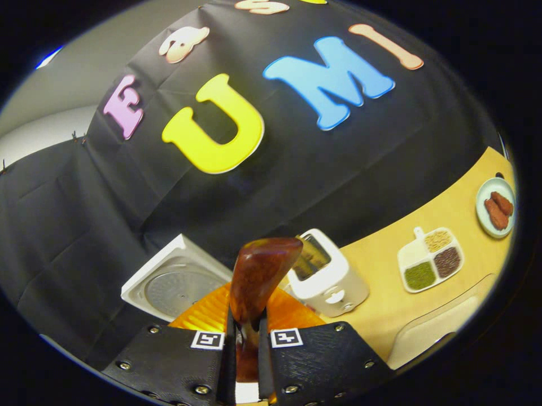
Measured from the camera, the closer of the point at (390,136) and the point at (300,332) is the point at (300,332).
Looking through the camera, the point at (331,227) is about 60 centimeters away.
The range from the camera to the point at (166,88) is 47 centimeters.
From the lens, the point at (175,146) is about 57 centimeters away.
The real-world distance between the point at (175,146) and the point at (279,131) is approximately 37 centimeters.
